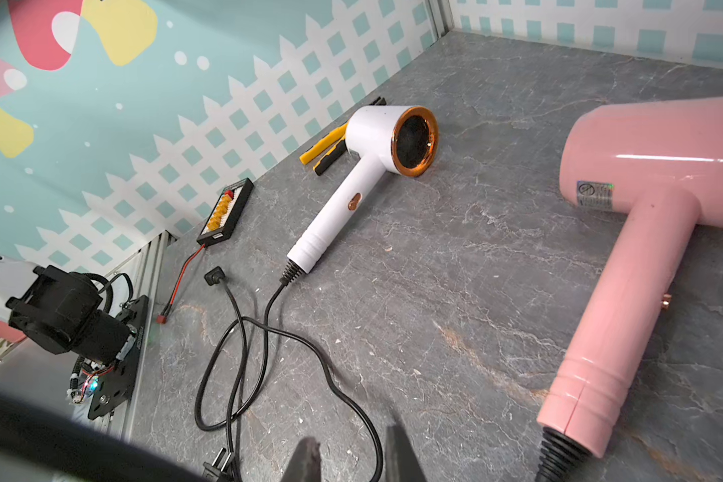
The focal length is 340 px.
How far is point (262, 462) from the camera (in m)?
0.297
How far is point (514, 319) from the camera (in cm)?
26.4
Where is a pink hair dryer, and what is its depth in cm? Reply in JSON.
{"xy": [669, 163], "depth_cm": 21.4}
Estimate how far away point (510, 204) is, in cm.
33.1
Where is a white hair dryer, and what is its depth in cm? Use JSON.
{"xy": [391, 134], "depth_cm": 38.5}
